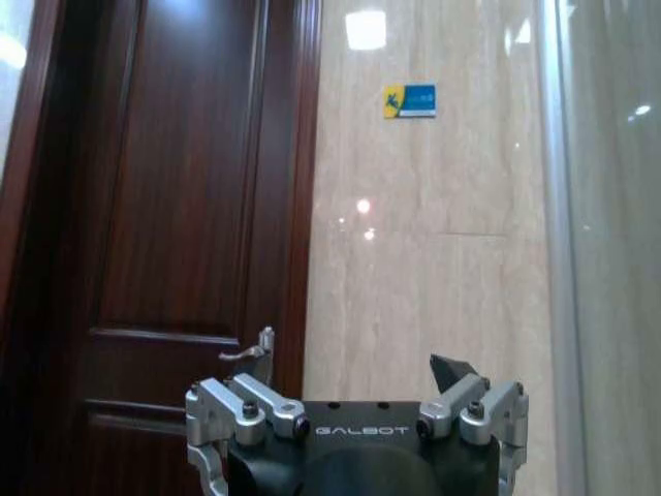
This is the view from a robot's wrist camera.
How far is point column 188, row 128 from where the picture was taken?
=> 928 millimetres.
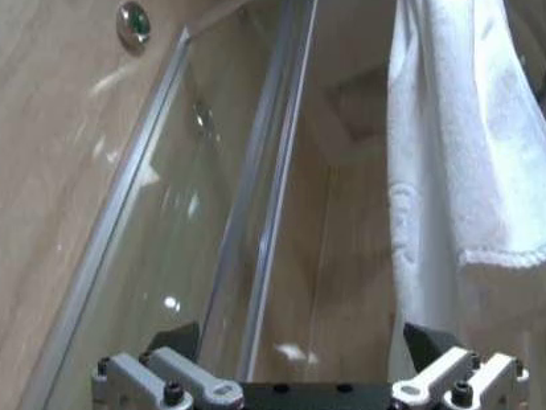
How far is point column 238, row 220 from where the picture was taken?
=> 697 millimetres.
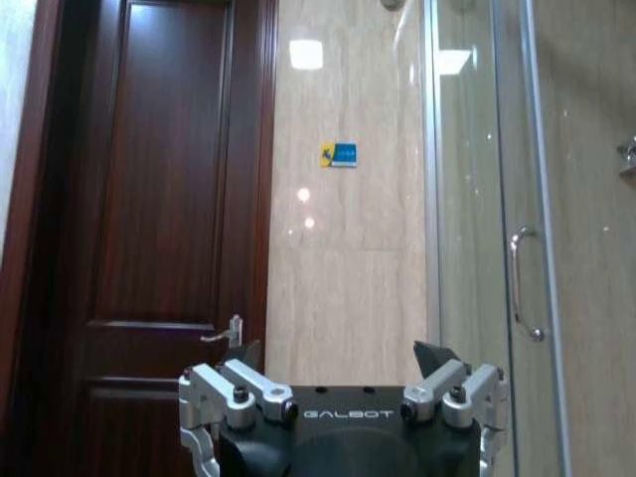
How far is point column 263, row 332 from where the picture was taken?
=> 947 millimetres.
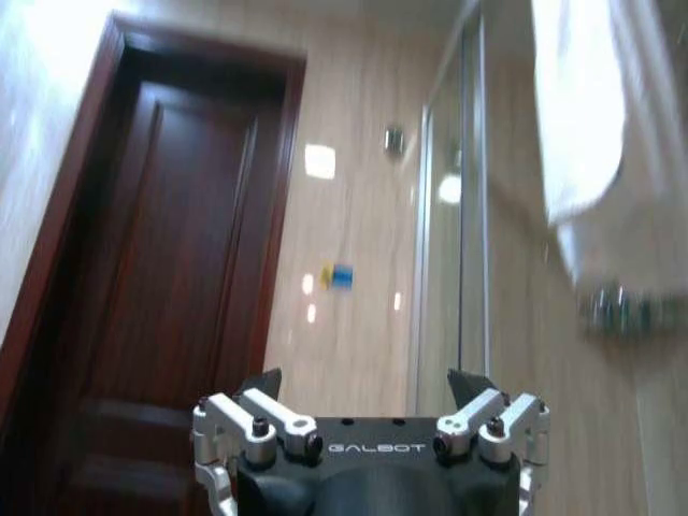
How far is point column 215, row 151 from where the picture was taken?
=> 1407 millimetres.
